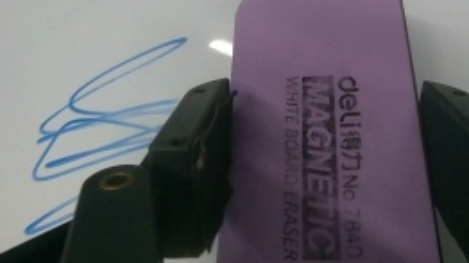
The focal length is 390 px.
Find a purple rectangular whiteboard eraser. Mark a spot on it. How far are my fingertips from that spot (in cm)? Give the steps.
Where the fingertips would meet: pixel (316, 113), depth: about 11.2 cm
Purple rectangular whiteboard eraser: pixel (326, 240), depth: about 7.8 cm
Ahead = object depth - fingertip depth = 7.8 - 11.2 = -3.4 cm
Right of the fingertips: about -0.1 cm
Down from the fingertips: about 2.4 cm
Total distance = sqrt(ahead^2 + right^2 + down^2) = sqrt((-3.4)^2 + (-0.1)^2 + 2.4^2) = 4.2 cm
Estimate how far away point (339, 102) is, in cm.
8.9
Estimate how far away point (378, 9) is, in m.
0.098
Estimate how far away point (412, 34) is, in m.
0.141
